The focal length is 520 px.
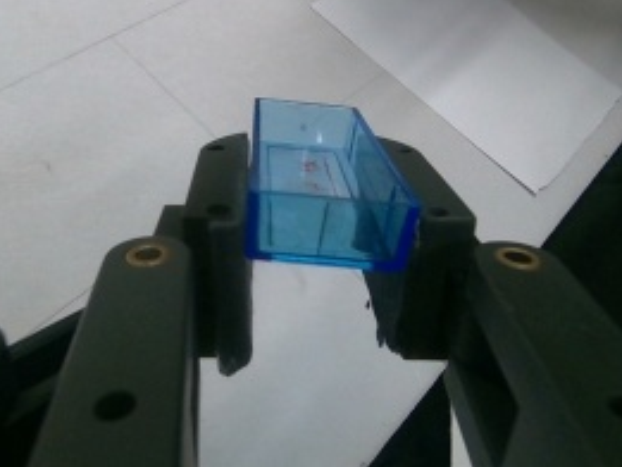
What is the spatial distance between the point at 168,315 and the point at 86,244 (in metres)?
0.13

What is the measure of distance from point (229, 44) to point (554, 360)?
0.22 metres

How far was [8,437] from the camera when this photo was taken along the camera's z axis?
0.200 feet

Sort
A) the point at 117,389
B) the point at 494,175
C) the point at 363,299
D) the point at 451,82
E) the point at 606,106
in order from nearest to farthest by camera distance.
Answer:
the point at 117,389 → the point at 363,299 → the point at 494,175 → the point at 451,82 → the point at 606,106

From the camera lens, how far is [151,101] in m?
0.21

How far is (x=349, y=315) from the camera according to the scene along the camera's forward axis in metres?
0.20

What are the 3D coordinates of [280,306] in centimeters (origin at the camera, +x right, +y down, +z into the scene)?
(-1.2, 2.7, 18.9)

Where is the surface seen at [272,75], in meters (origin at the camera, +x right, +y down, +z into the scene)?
(-0.018, -0.074, 0.240)

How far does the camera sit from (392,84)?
0.841ft

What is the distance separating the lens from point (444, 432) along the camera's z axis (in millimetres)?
187

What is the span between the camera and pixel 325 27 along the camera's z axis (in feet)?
0.86

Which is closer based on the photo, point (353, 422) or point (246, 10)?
point (353, 422)

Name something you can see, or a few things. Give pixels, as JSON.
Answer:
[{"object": "blue stamp cap", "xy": [327, 198]}]

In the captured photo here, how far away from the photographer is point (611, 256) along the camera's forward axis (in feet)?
0.82

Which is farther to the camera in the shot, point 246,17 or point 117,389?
point 246,17

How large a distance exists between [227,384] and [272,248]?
0.313 ft

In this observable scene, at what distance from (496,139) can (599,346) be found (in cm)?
20.7

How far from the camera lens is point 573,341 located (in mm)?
66
